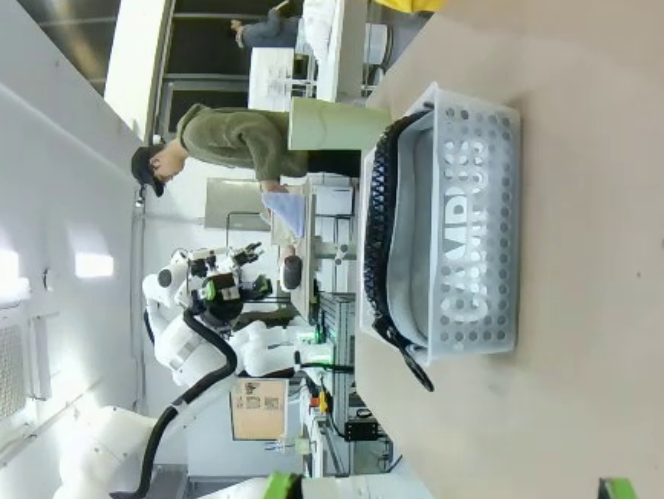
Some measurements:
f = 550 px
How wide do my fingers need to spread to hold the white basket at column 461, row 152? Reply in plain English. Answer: Probably around 96 mm.
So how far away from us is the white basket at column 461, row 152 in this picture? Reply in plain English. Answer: Approximately 413 mm.
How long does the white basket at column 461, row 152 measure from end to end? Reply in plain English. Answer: Around 199 mm, longest side.
